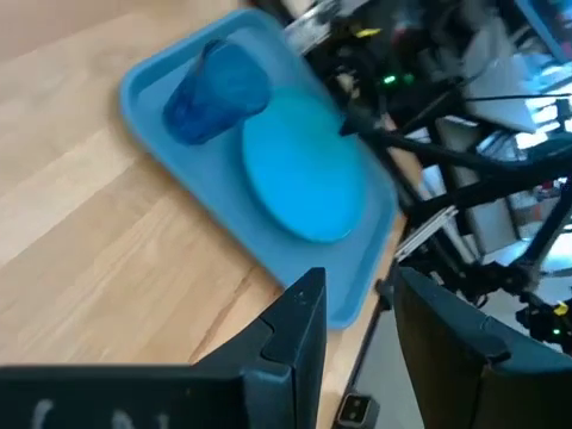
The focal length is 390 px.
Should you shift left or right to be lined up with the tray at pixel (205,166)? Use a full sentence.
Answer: The lateral correction needed for the tray at pixel (205,166) is to the left.
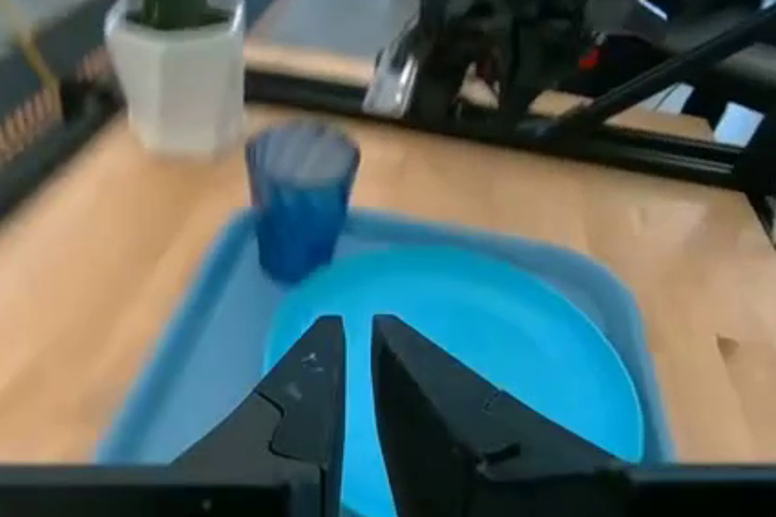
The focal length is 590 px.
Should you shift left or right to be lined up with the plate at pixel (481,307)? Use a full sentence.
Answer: The lateral correction needed for the plate at pixel (481,307) is to the right.
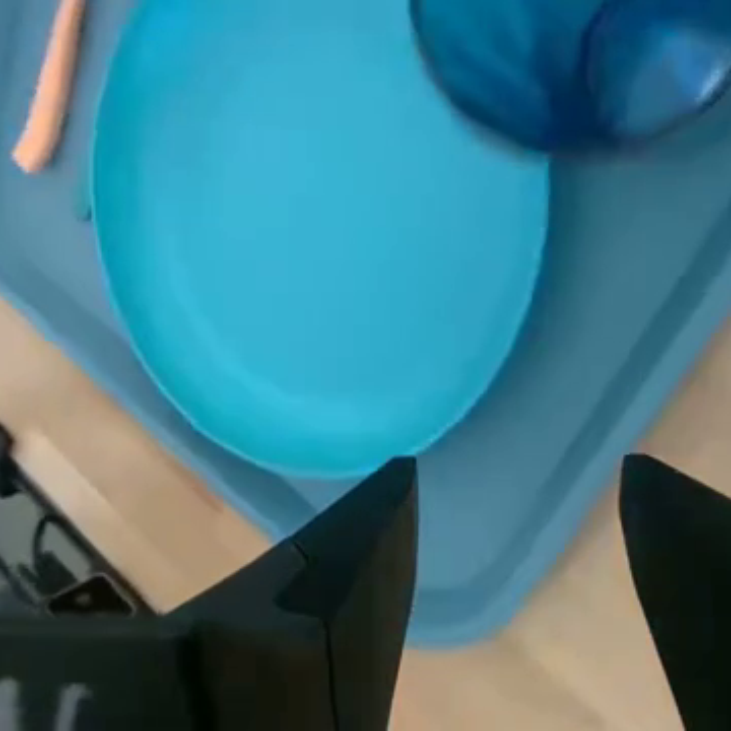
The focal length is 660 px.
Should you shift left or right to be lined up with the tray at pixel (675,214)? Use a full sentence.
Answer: The lateral correction needed for the tray at pixel (675,214) is to the right.
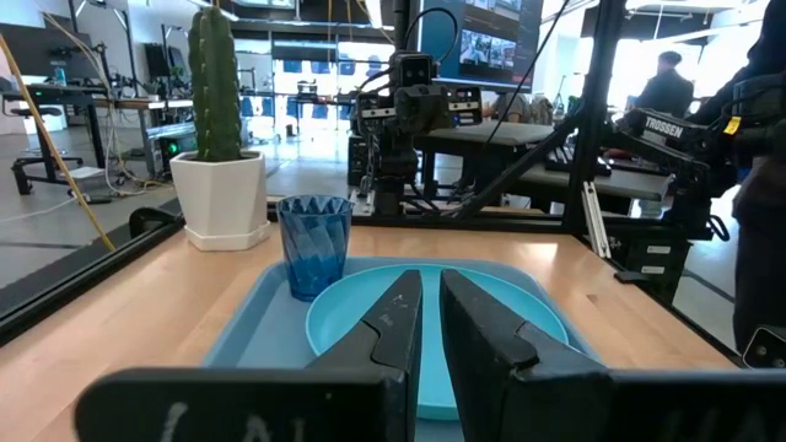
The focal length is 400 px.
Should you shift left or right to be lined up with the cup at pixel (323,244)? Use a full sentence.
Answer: The lateral correction needed for the cup at pixel (323,244) is to the left.
